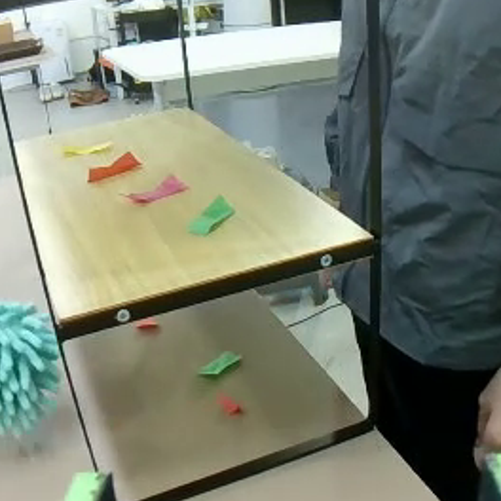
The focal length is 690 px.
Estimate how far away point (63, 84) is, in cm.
597.0
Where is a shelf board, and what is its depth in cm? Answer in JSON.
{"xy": [114, 257], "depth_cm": 43.5}
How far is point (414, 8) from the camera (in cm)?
52.0
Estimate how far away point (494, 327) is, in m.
0.576
